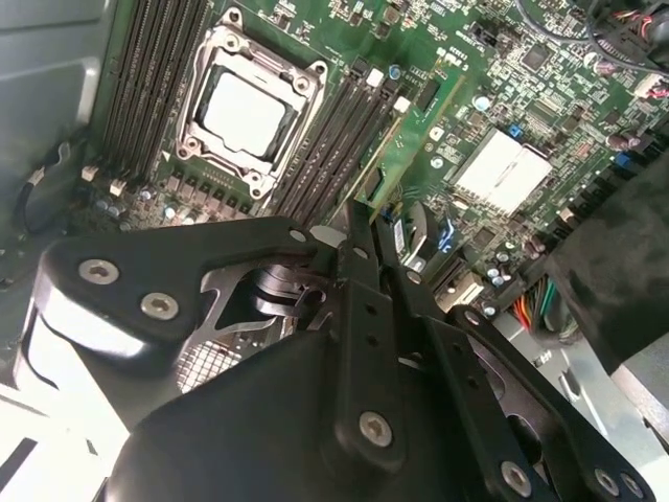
The depth of the board at <402, 157> is 16.7 centimetres.
Seen from the camera, pixel <244, 260> lies at a depth of 9.9 centimetres.
The board at <402, 157> and pixel <244, 260> are 9.3 centimetres apart.
